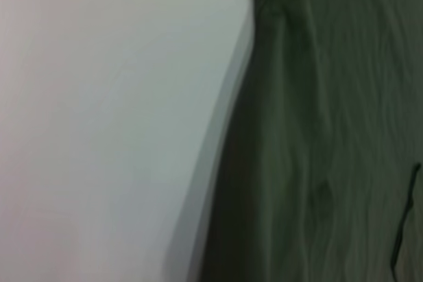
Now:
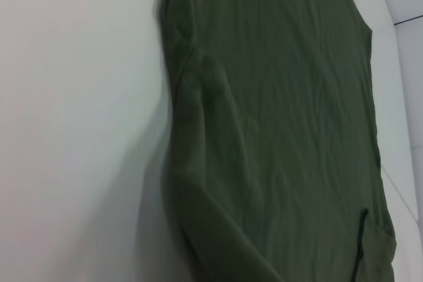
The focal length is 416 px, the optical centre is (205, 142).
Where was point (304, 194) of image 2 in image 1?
[364, 137]
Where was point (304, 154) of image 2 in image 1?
[366, 100]
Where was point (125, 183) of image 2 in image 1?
[219, 94]
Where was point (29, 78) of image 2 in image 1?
out of view
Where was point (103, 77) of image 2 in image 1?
out of view
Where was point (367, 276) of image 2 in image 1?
[415, 226]
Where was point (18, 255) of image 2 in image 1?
[144, 135]
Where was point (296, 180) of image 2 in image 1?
[358, 123]
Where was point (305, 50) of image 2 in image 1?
out of view
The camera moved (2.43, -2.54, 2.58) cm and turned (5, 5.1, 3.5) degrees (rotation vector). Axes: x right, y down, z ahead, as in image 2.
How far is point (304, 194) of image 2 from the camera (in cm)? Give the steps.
In image 1: (364, 137)
Lens distortion: small
With the camera's turn undone = (364, 137) rotated by (-5, -5.1, -3.5) degrees = (324, 165)
Disparity in y = 165 - 194 = -29 px
Pixels from centre = 165 - 142 = 23 px
Depth = (focal length · move down - pixels from centre · move ahead) / disparity = (416 · (-2.54) - 23 · 2.58) / (-29) = (-1056.64 - 59.34) / (-29) = -1115.98 / (-29) = 38.5 cm
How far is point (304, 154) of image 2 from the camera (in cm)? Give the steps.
In image 1: (366, 100)
Lens distortion: small
With the camera's turn undone = (366, 100) rotated by (-5, -5.1, -3.5) degrees = (322, 129)
Disparity in y = 129 - 154 = -25 px
Pixels from centre = 129 - 142 = -13 px
Depth = (focal length · move down - pixels from centre · move ahead) / disparity = (416 · (-2.54) - (-13) · 2.58) / (-25) = (-1056.64 - (-33.54)) / (-25) = -1023.1 / (-25) = 40.9 cm
